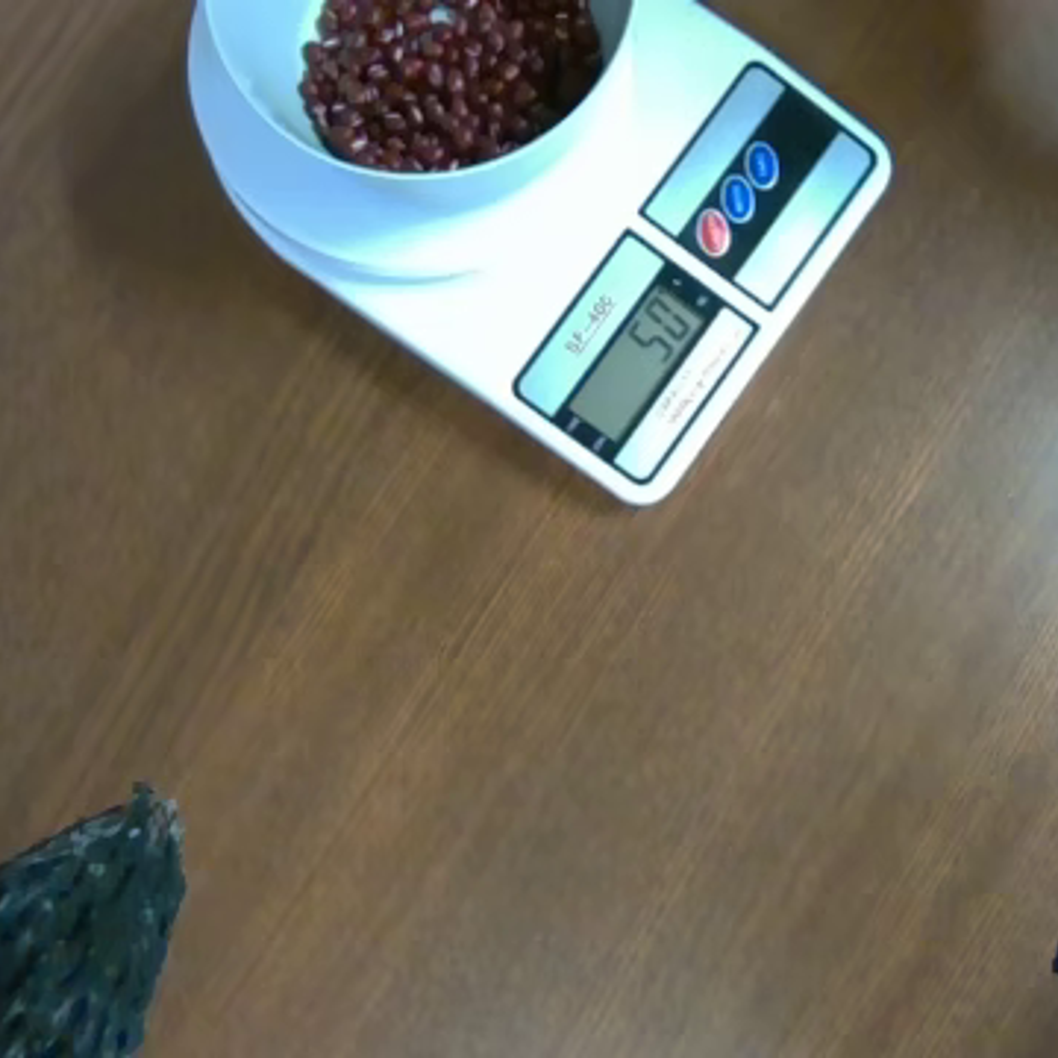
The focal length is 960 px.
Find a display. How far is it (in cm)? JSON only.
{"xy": [659, 333], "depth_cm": 31.9}
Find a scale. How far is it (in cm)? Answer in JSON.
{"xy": [642, 268], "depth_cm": 31.8}
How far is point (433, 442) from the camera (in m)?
0.33
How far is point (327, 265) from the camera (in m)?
0.31
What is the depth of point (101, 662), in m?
0.33
